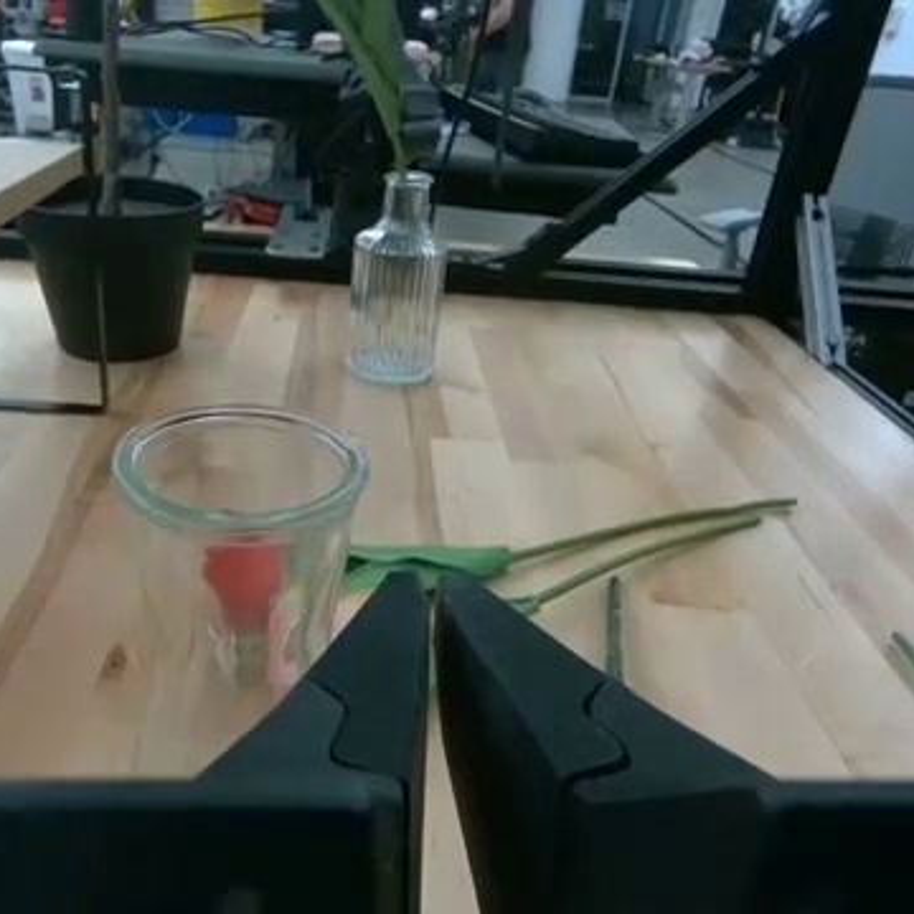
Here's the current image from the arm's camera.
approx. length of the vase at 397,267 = 130 mm
